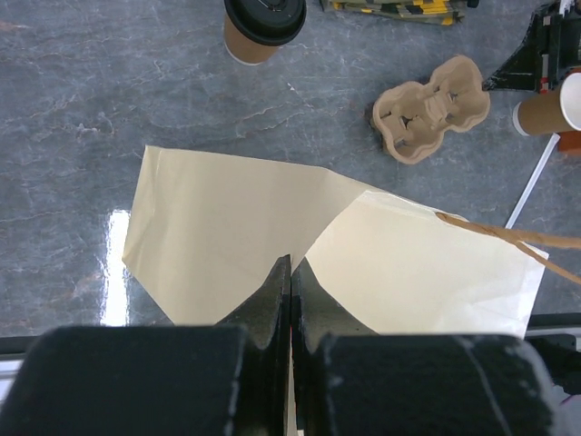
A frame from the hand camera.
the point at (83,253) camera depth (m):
0.388
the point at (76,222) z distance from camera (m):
0.386
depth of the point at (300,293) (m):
0.100
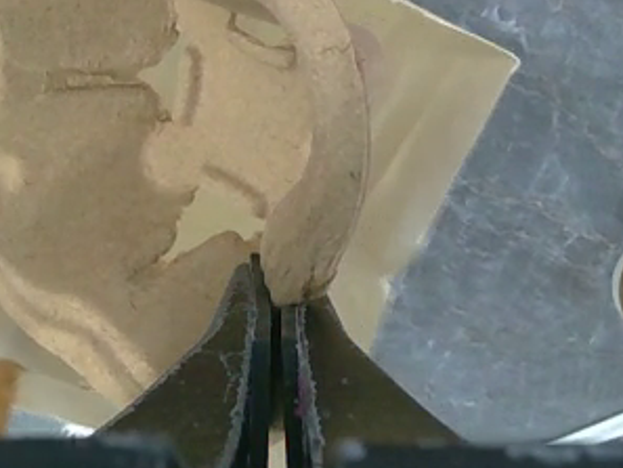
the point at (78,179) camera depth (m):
0.187
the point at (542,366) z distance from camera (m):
0.501
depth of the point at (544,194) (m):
0.482
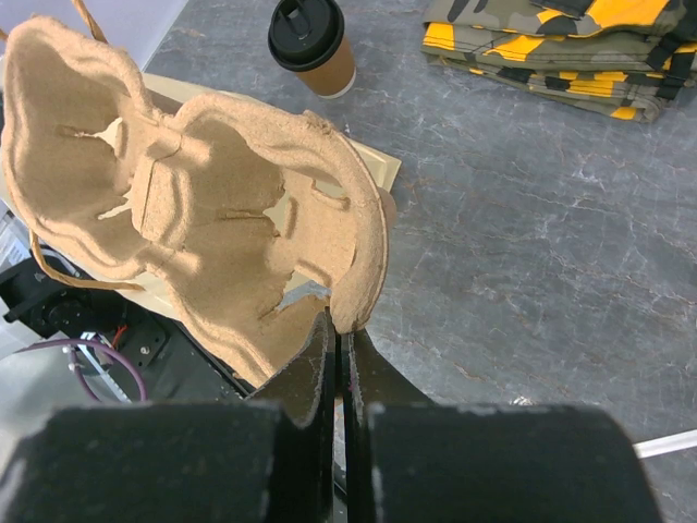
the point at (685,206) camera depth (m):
0.400
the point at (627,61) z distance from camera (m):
0.402
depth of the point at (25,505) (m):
0.029
